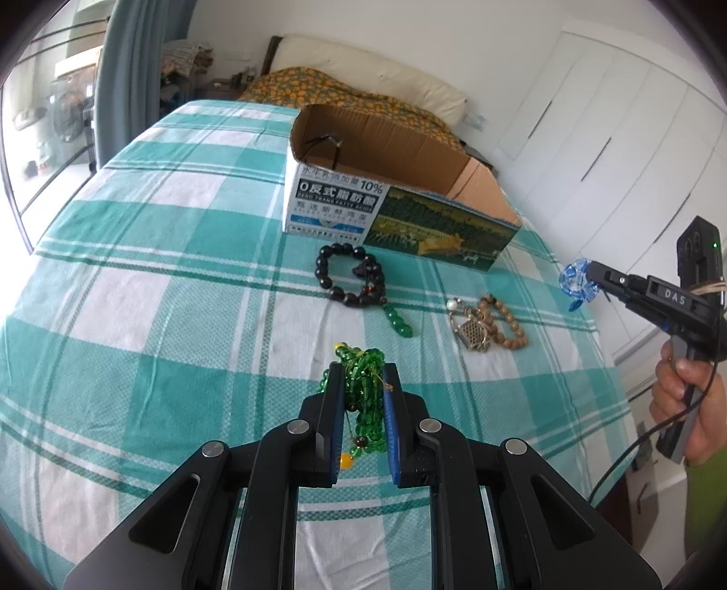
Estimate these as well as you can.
- the camera and the bed at (159, 295) more than 0.07 meters apart?
- yes
- I'd like the distance from the camera to point (462, 413). Report lengths in meters. No need to be exact. Reply in plain English.
- Approximately 0.21 meters.
- So how far is point (311, 75) from the bed at (159, 295)? Report lengths in meters. No need to be exact. Reply in plain English.
- Somewhere around 2.09 meters.
- Tell me which of point (479, 369) and point (316, 427) sits nearer to the lens. Reply in plain English.
- Going with point (316, 427).
- How far from the camera would you say point (227, 247) is? Report lengths in meters. No need to be exact. Reply in plain English.
- I'd say 0.24 meters.
